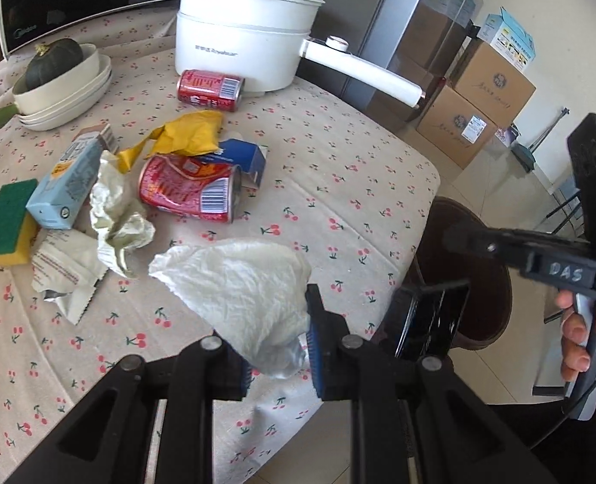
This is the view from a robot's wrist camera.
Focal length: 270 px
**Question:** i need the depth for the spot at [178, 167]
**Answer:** 20.3 cm.

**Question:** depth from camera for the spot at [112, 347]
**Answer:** 15.3 cm.

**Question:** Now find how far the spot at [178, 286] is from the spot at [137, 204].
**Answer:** 14.3 cm.

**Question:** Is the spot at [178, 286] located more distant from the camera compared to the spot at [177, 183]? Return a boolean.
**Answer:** False

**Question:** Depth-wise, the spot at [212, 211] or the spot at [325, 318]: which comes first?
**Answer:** The spot at [325, 318].

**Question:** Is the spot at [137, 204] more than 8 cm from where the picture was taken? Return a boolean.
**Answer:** True

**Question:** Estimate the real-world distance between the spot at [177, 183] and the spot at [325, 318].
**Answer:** 16.4 cm.

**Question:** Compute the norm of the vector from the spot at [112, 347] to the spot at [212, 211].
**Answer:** 13.6 cm.

